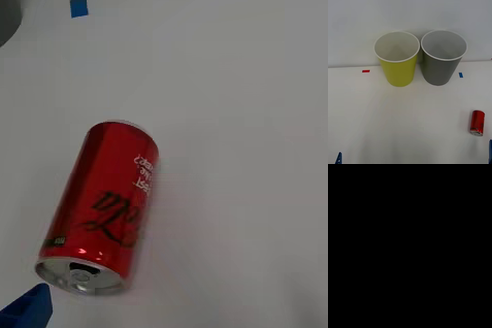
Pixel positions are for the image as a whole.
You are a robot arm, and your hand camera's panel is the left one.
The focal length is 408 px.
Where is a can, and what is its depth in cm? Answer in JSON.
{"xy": [98, 209], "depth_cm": 23.0}
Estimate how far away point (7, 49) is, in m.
0.412
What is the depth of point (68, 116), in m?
0.347
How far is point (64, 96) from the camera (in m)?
0.363
